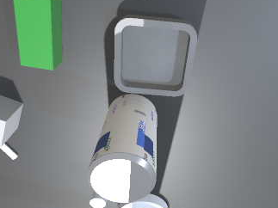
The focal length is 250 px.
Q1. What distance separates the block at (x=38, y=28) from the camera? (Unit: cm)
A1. ~25.8 cm

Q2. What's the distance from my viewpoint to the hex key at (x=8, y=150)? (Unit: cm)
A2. ~37.9 cm

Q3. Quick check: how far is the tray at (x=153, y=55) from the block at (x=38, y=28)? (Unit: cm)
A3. ~12.6 cm

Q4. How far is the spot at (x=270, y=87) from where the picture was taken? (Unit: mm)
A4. ~305 mm

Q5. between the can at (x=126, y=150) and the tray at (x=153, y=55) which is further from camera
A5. the tray

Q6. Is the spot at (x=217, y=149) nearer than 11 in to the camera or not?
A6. no

